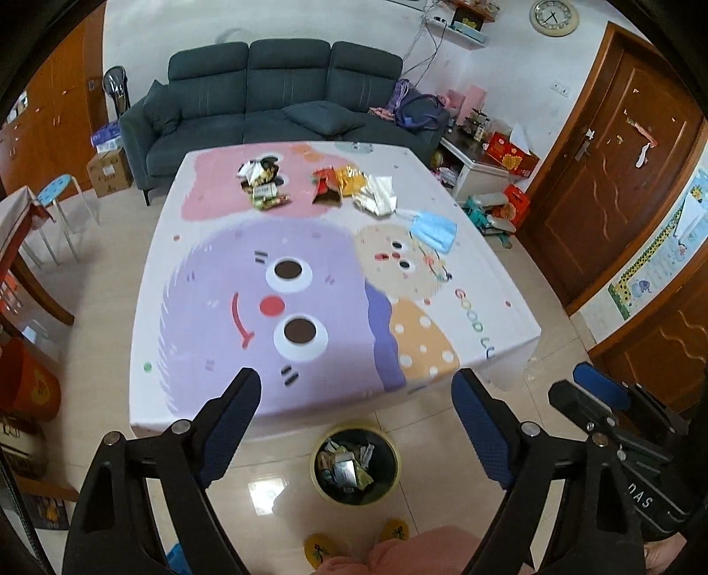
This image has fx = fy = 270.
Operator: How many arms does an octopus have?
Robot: An octopus has eight arms.
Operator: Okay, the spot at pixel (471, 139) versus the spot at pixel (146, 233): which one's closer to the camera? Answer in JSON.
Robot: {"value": "spot at pixel (146, 233)"}
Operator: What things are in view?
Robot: A cartoon-print tablecloth, wrappers, a crumpled tissue, a blue face mask, a bin, a sofa, a wall clock, wooden doors and a gripper.
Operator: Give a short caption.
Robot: Gripper facing a messy cartoon-print table
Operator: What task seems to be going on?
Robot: Clearing litter off a table
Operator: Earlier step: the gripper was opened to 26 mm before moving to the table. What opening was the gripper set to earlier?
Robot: The gripper was opened to 26 mm.
